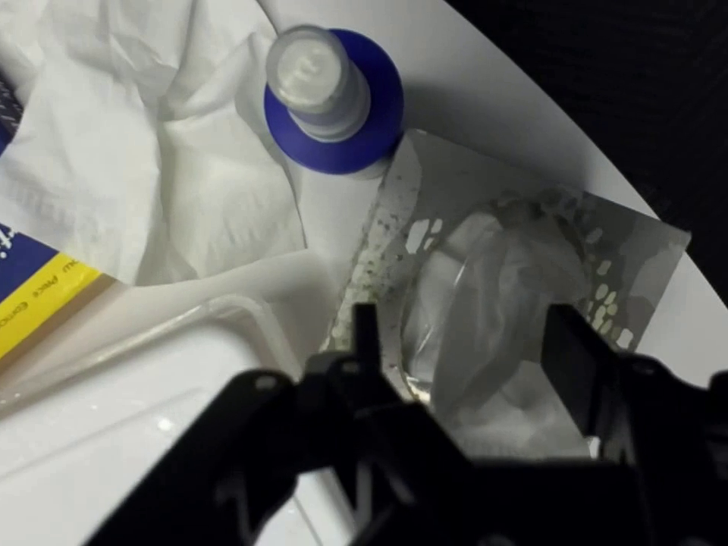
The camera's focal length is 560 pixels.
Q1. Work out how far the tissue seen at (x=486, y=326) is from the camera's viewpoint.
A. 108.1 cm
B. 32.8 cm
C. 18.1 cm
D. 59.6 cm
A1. C.

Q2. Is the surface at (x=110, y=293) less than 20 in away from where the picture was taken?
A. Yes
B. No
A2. A.

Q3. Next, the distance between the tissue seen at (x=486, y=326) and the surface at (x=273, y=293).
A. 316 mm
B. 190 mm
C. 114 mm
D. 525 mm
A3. B.

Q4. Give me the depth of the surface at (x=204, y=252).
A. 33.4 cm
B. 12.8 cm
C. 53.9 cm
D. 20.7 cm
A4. A.

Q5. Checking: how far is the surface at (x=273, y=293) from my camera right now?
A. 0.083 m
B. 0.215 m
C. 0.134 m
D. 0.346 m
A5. D.

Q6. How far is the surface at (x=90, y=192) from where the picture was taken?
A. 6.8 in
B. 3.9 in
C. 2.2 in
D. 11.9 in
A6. D.

